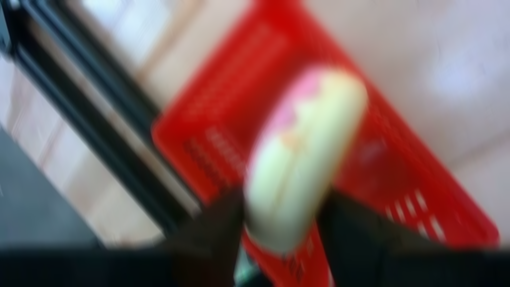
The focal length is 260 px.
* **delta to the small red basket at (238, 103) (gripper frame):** 2.4 cm to the left / 1.9 cm up / 9.5 cm forward
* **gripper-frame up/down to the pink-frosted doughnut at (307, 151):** 2.7 cm up
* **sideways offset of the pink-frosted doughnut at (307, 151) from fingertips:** 0.5 cm to the right
